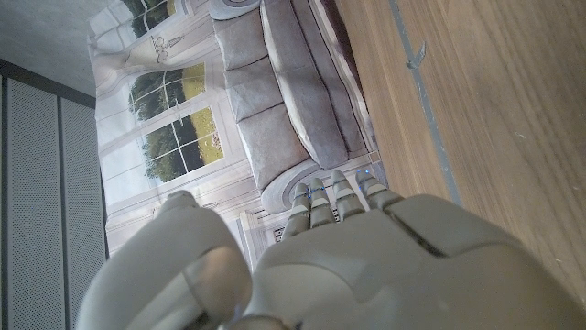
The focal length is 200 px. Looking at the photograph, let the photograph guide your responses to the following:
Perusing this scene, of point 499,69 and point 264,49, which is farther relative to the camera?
point 264,49

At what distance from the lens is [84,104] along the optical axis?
1.258 metres

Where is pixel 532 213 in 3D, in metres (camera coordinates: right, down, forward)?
(0.177, 0.026, 0.151)

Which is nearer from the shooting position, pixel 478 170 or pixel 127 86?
pixel 478 170

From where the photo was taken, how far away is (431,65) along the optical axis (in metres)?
0.230

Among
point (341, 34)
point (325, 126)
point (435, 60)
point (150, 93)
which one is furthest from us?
point (150, 93)

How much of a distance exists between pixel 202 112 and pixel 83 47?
94.0 centimetres

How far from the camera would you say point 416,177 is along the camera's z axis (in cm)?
33.8

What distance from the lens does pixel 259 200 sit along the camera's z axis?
1.807 ft

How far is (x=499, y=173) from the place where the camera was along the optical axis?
0.566ft

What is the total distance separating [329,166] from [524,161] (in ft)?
1.265

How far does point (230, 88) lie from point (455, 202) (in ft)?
1.872

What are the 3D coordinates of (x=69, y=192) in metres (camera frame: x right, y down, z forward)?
(-1.218, 0.084, 1.099)

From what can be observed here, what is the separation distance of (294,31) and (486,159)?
2.000 ft

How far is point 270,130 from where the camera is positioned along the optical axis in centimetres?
55.3

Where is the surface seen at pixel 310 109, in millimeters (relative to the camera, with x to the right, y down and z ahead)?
(45, -161, 542)

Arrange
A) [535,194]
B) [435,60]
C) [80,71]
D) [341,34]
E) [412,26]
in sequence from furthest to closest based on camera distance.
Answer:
[80,71]
[341,34]
[412,26]
[435,60]
[535,194]

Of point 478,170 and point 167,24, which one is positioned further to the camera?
point 167,24

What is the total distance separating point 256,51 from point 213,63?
0.480 ft

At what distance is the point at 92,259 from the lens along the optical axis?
1.130 m

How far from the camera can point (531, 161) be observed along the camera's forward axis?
143mm

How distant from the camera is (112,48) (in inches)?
28.84

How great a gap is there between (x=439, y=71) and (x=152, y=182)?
0.714 meters
